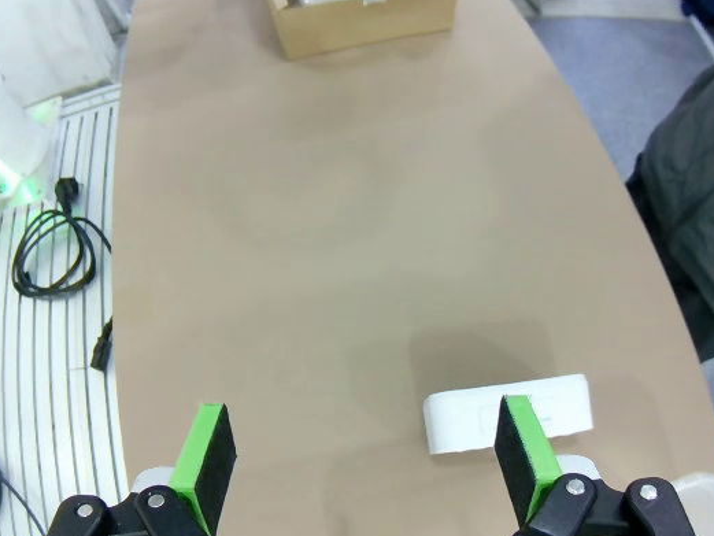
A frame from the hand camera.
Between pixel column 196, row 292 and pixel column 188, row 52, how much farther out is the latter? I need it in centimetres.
15.5 centimeters
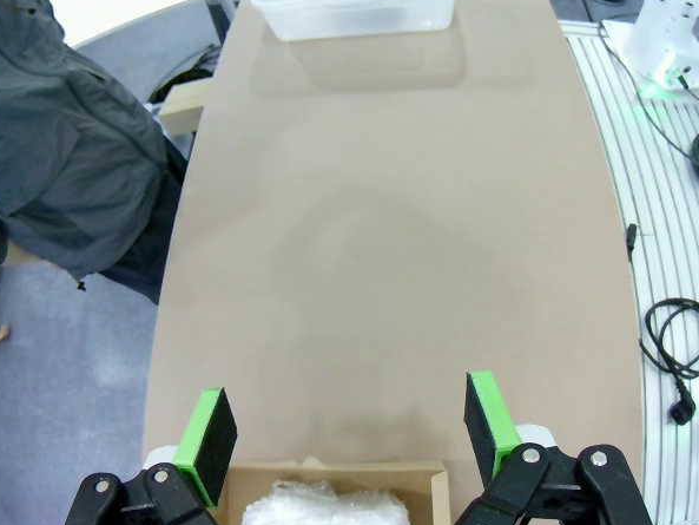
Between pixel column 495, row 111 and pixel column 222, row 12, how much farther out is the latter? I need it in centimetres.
64.4 centimeters
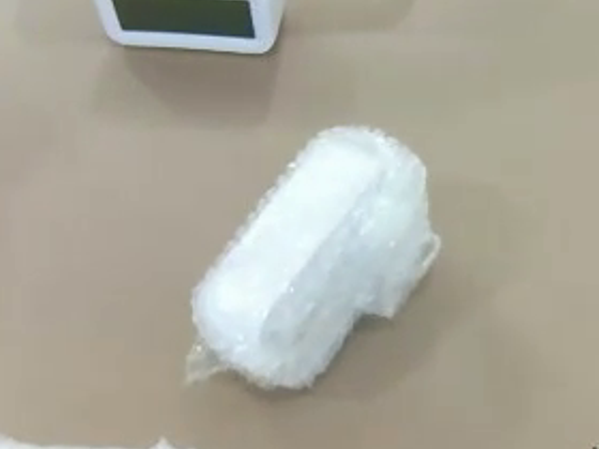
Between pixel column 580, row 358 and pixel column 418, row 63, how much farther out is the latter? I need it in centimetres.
11.9 centimeters
